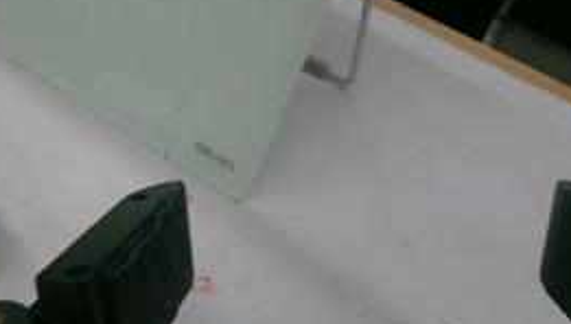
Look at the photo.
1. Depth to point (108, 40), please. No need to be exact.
That's 0.24 m.
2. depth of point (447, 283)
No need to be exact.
That's 0.21 m.
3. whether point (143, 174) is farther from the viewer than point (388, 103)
no
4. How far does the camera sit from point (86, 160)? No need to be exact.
Its depth is about 0.23 m.
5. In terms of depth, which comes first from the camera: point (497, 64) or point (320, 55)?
Pretty sure it's point (320, 55).
